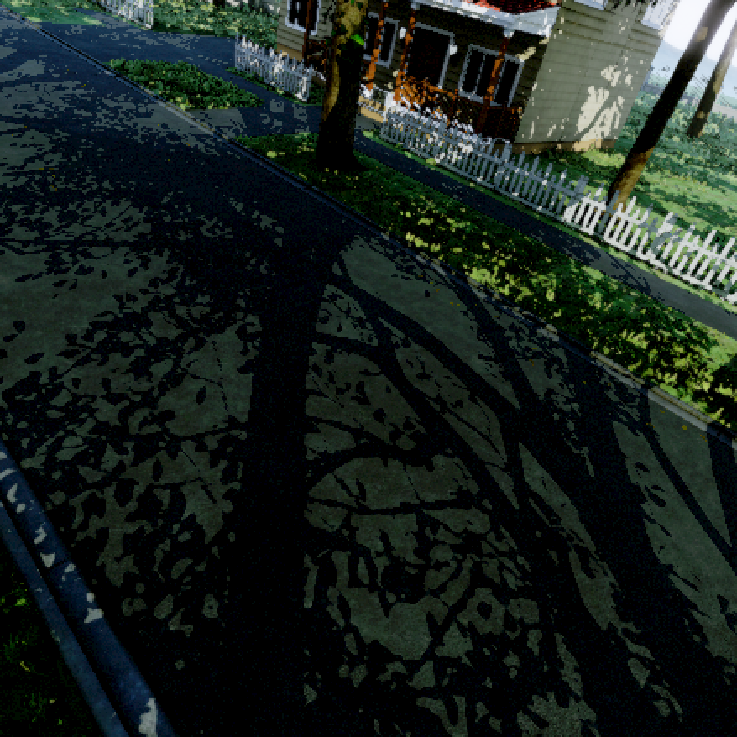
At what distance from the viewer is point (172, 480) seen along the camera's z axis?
14.9 feet

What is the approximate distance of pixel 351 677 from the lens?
140 inches

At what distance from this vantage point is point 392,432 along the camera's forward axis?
5.56m

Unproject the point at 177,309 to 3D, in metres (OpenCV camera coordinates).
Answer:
(-2.32, -0.71, 6.54)

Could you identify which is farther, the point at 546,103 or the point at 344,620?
the point at 546,103

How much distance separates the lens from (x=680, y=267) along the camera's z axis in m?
10.7

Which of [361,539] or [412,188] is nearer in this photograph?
[361,539]

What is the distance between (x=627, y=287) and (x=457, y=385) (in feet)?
17.4

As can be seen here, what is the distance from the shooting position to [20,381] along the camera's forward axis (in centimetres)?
510

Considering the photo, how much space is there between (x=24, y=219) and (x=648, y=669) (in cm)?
889

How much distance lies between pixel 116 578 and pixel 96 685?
73 centimetres

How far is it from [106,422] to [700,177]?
22911 millimetres

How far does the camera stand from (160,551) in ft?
13.2

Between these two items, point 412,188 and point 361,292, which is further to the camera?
point 412,188

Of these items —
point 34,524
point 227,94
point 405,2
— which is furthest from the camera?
point 405,2

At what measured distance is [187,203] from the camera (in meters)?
9.09

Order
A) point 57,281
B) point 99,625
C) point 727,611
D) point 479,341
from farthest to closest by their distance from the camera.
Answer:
point 479,341 → point 57,281 → point 727,611 → point 99,625

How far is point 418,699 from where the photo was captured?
354cm

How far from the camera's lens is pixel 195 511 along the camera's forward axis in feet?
14.2

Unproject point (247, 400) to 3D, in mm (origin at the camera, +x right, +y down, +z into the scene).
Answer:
(-1233, 324, 5508)

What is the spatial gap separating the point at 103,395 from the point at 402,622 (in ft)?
11.2

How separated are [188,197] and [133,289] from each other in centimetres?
330

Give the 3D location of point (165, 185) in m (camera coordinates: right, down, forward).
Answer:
(-3.58, -3.23, 9.52)
